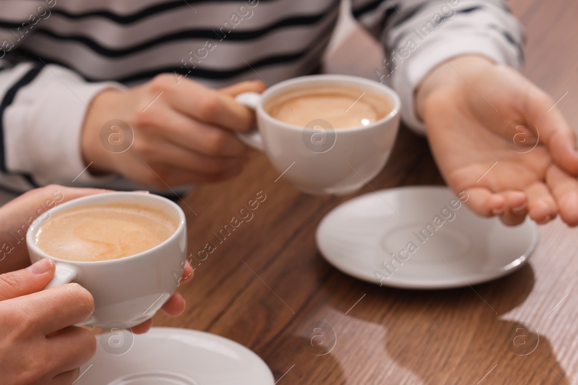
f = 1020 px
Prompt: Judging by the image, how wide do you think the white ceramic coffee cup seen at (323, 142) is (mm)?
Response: ~85 mm

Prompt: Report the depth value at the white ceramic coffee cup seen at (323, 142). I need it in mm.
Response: ~708 mm

